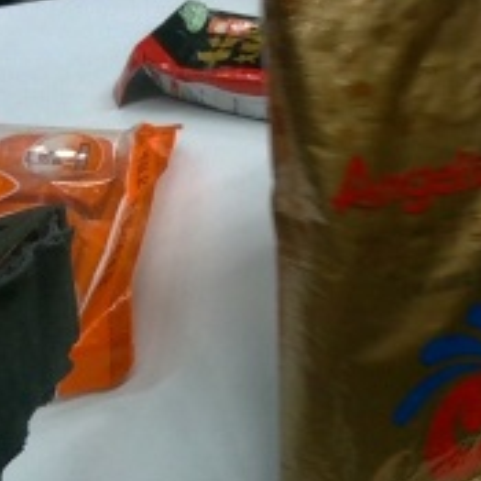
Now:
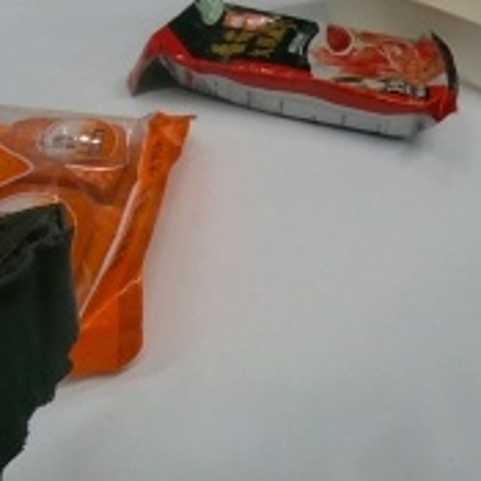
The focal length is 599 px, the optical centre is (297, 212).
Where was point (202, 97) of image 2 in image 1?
[188, 105]
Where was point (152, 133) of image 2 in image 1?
[138, 144]
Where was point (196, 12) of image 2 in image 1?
[180, 20]
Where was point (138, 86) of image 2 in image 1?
[124, 97]
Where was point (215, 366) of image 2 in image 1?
[208, 379]
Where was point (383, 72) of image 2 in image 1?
hidden
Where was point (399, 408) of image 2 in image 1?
hidden
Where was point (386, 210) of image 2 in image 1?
hidden
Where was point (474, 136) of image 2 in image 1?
hidden
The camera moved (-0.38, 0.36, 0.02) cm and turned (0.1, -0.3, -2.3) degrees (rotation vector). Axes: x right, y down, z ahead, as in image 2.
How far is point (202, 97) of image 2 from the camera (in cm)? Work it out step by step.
Match in image 1: (188, 105)
Lens distortion: small
Corrected for the turn = (188, 105) rotated by (-0.1, 0.3, 2.3) degrees = (196, 102)
Disparity in x = 196 − 202 = -6 px, too small to triangulate
Depth by eye ≈ 38.9 cm
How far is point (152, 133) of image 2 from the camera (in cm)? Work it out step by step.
Match in image 1: (138, 144)
Lens distortion: small
Corrected for the turn = (138, 144) rotated by (-0.1, 0.3, 2.3) degrees = (144, 139)
Disparity in x = 144 − 152 = -8 px, too small to triangulate
Depth by eye ≈ 30.1 cm
